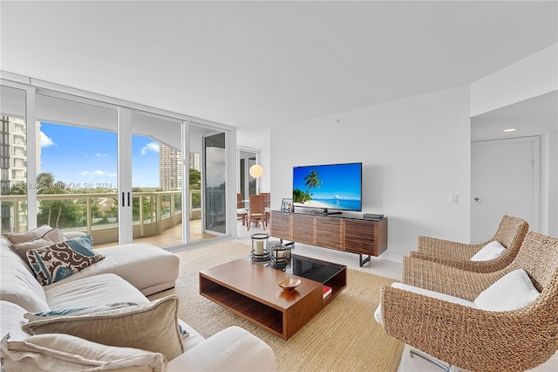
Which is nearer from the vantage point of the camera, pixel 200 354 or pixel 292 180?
pixel 200 354

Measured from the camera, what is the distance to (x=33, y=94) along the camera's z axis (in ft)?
9.46

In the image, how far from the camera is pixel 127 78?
2770 millimetres

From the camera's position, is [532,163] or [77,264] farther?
[532,163]

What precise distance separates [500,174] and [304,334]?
443cm

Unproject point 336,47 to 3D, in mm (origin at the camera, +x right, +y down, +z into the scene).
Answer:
(527, -1256, 2160)

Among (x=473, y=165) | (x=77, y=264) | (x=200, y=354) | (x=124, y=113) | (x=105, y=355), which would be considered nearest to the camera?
(x=105, y=355)

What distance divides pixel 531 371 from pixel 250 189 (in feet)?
23.4

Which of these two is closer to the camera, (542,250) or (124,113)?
(542,250)

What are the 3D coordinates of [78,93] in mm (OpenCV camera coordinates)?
(-2647, -1228, 3145)

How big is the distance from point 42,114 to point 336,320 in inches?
167

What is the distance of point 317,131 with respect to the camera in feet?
14.5

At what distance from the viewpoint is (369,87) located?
309 centimetres

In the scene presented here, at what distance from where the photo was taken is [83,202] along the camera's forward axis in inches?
136

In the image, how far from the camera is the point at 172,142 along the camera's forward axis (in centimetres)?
430

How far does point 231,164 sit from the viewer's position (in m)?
5.18

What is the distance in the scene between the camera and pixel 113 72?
262cm

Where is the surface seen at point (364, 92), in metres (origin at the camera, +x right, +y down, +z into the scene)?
(1.15, -1.27, 3.23)

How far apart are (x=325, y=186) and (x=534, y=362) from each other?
3.08 meters

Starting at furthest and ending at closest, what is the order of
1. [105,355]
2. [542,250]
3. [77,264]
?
[77,264] → [542,250] → [105,355]

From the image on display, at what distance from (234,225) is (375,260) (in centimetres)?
293

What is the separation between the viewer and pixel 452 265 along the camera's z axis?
1.88 meters

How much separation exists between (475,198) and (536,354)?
13.3 feet
